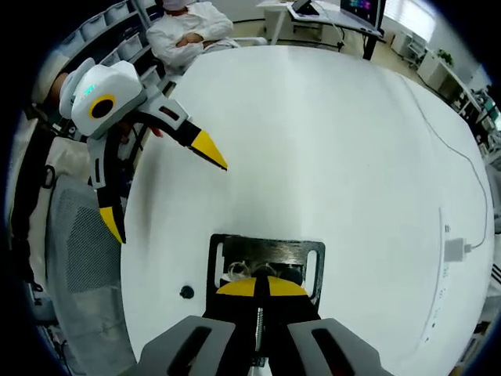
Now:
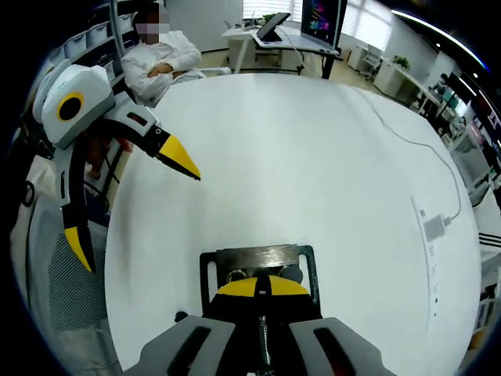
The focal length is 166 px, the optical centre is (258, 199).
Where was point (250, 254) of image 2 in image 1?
[257, 246]
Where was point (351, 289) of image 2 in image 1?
[353, 295]
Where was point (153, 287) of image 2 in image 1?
[168, 260]
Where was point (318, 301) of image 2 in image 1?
[318, 301]
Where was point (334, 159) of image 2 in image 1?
[366, 154]
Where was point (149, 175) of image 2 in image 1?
[173, 150]
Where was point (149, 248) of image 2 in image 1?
[168, 224]
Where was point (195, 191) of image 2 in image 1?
[217, 171]
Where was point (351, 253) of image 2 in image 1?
[362, 259]
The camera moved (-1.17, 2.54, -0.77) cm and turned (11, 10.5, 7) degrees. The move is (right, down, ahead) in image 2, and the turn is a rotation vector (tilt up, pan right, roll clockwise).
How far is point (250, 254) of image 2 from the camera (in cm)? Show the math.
Match in image 1: (257, 246)
Lens distortion: small
Without the rotation = (257, 246) rotated by (-11, -10.5, -7) degrees = (233, 286)
Parallax in y = 286 - 254 = 32 px
Pixels from centre = 286 - 199 = 87 px
Depth = (focal length * move down - pixels from centre * move ahead) / parallax = (166 * 2.54 - 87 * (-0.77)) / 32 = (421.64 - (-66.99)) / 32 = 488.63 / 32 = 15.3 cm
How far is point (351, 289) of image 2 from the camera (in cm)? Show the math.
Match in image 1: (353, 295)
Lens distortion: too large to triangulate
Depth by eye ~ 17.3 cm
